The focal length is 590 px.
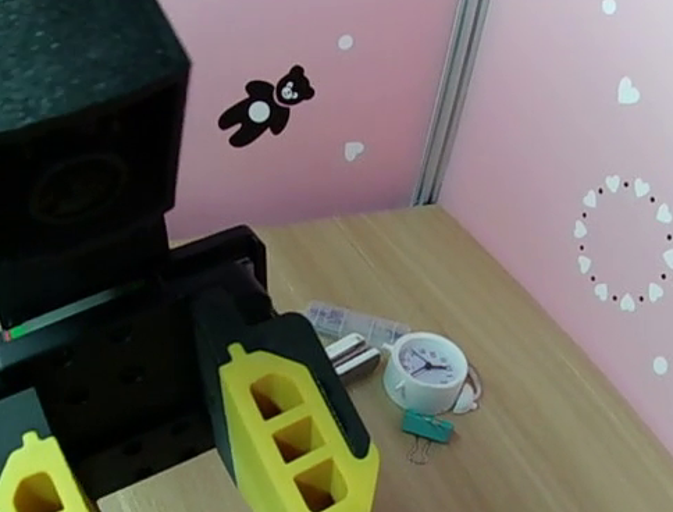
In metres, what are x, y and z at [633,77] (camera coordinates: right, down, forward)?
(0.374, -0.231, 0.636)

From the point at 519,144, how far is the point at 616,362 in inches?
13.63

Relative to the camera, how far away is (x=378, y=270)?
2.651ft

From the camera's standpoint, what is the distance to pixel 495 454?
57.8cm

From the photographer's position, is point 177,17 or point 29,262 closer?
point 29,262

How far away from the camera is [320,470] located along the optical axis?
0.126 m

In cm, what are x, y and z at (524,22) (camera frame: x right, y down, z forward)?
(28.4, -35.3, 79.1)

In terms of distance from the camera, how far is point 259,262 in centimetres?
16.6

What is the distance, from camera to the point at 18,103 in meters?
0.071

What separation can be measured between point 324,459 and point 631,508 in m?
0.575

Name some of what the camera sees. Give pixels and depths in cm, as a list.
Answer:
- teal clip (426, 425): 58.1 cm

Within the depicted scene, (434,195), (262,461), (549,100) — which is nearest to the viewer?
(262,461)

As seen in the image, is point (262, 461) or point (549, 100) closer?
point (262, 461)

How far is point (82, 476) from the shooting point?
145mm

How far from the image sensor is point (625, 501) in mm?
543

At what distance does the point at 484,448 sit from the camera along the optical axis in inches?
22.96

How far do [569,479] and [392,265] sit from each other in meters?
0.387

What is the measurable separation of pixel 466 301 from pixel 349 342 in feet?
0.731
